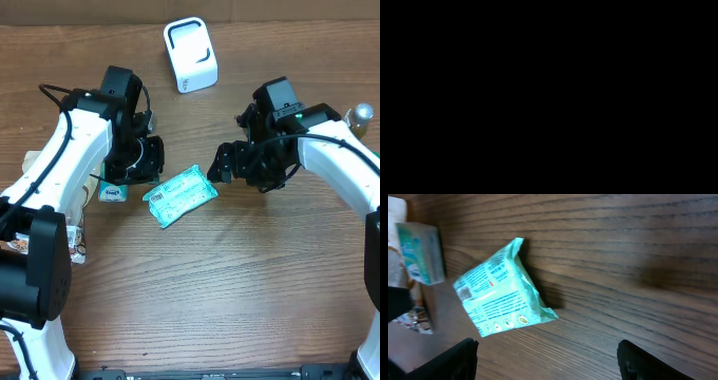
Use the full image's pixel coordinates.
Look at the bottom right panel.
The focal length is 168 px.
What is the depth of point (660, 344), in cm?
12.5
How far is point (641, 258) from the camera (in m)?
0.11
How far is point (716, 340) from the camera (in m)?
0.11
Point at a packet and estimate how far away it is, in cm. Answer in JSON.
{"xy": [499, 297], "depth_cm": 15.8}
